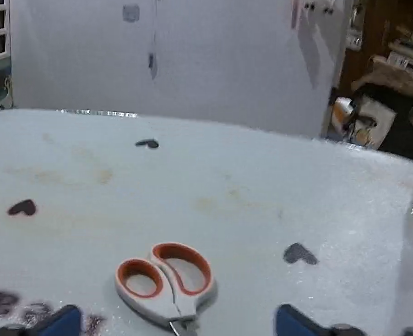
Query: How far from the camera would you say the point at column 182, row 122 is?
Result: 47.3 cm
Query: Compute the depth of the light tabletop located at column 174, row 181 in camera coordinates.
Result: 32.6 cm
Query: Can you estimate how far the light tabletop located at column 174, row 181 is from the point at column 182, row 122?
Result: 16.6 cm
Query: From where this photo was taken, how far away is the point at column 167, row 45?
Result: 105.2 cm
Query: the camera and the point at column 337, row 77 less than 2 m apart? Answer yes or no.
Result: yes
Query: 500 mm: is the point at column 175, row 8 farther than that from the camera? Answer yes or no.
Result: yes
